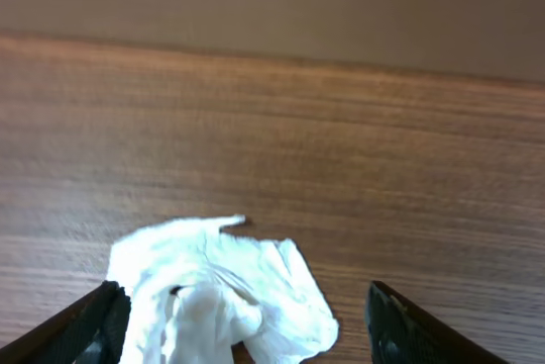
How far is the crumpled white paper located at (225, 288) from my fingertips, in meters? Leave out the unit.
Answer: 0.044
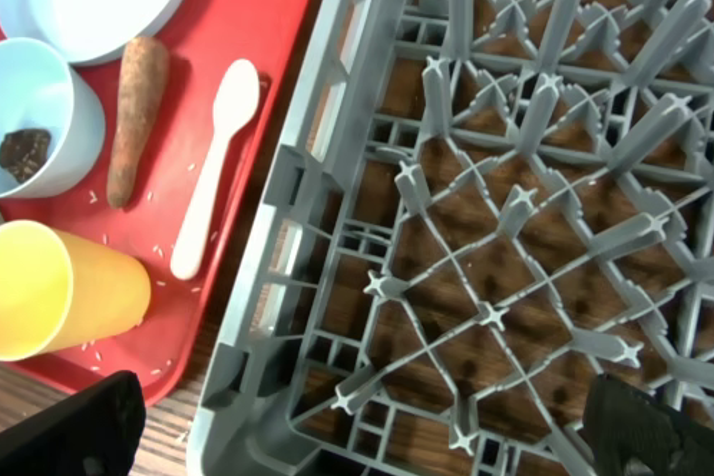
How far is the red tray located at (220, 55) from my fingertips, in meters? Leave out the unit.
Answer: 0.320
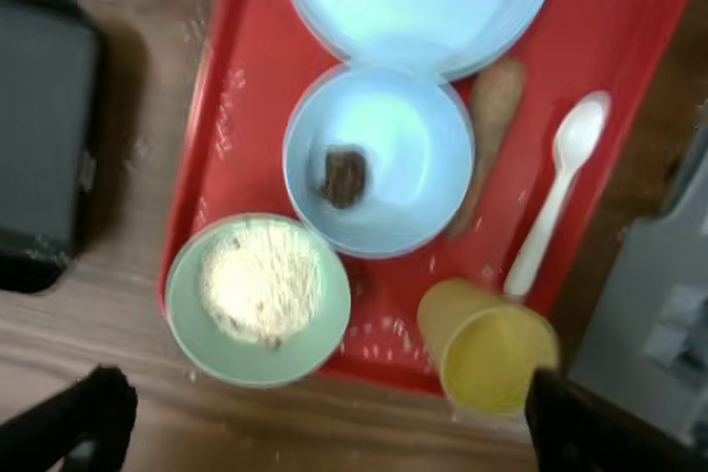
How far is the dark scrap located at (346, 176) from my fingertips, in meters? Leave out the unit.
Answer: 0.210
